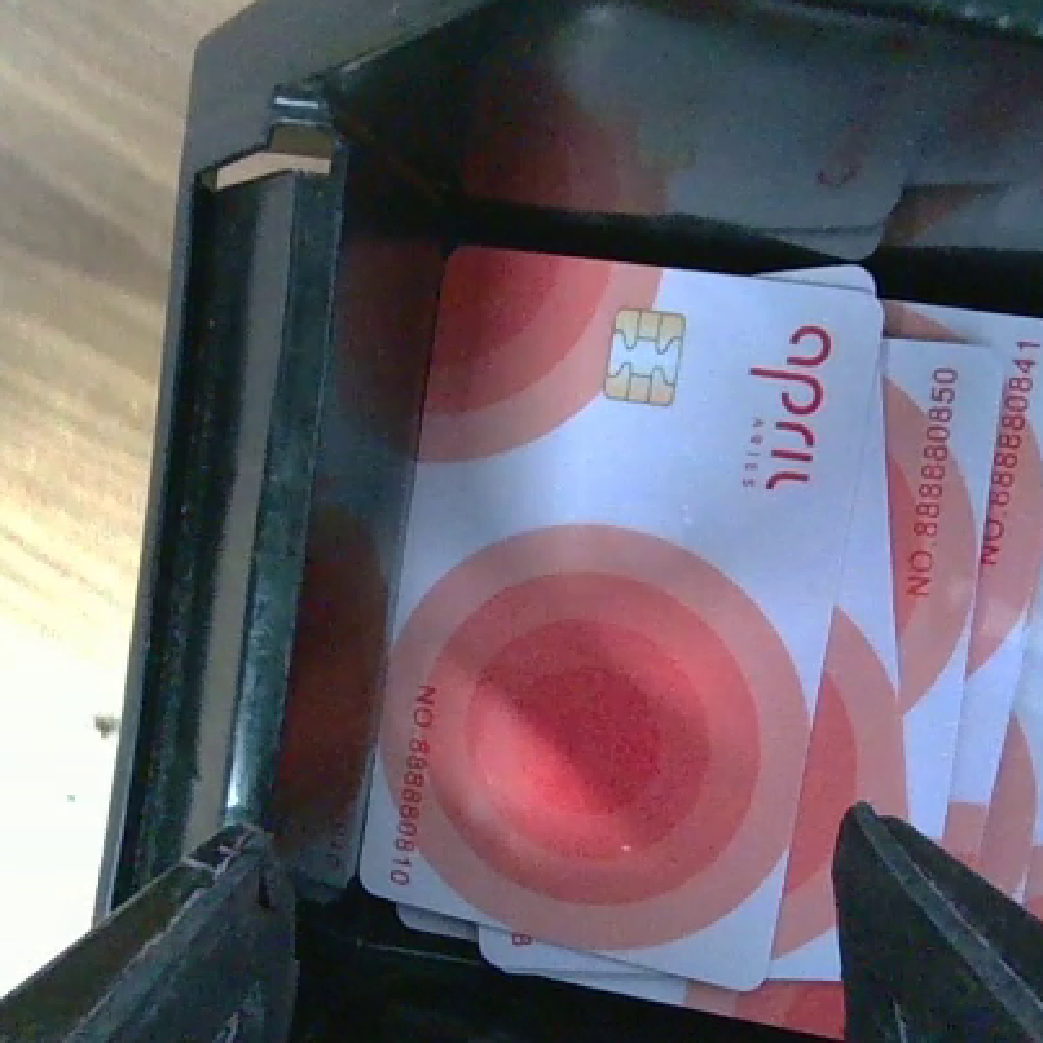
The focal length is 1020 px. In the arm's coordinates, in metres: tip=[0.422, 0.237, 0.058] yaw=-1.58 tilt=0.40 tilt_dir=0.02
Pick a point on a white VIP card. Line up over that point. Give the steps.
White VIP card: at (609, 661)
Spot straight below the gripper: (565, 787)
Error right in the image ~ 0.006 m
Error up in the image ~ 0.016 m
Image right, in the arm's axes = (cos(yaw), sin(yaw)) = (cos(-1.58), sin(-1.58)) = (-0.009, -1.000)
Image up, in the arm's axes = (-sin(yaw), cos(yaw)) = (1.000, -0.009)
Move = error right * image right + error up * image up = 0.006 * (-0.009, -1.000) + 0.016 * (1.000, -0.009) = (0.016, -0.006) m
Target = tip + move = (0.422, 0.237) + (0.016, -0.006) = (0.438, 0.231) m
Length of the move = sqrt(0.016**2 + (-0.006)**2) = 0.017 m
Lined up before the move (within 0.02 m)? 0.017 < 0.02, so yes
